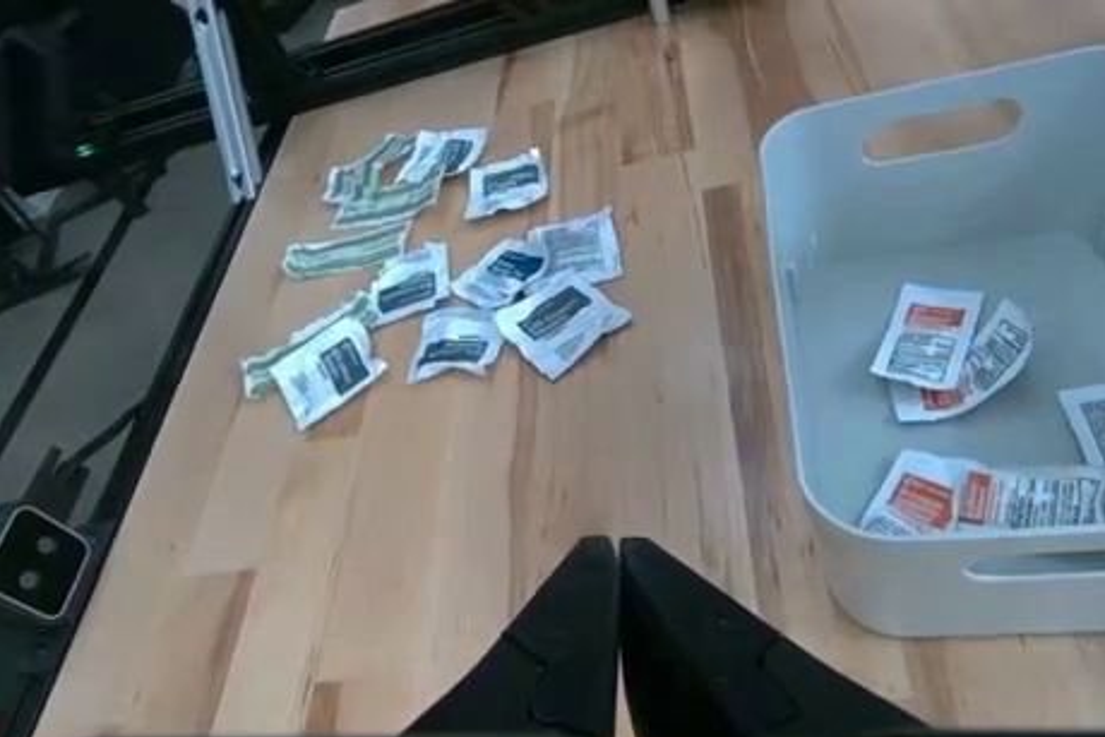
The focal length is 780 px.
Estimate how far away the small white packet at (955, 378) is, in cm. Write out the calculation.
Real size ≈ 6.4 cm
Opposite edges: (899, 421), (1028, 325)
Size in pixels = √((1028 - 899)² + (421 - 325)²) = 161 px
Depth = focal length × real size / size in pixels = 780 × 6.4 / 161 = 31.0 cm
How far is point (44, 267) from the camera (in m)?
2.503
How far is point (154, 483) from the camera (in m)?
0.411
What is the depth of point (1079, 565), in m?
0.217
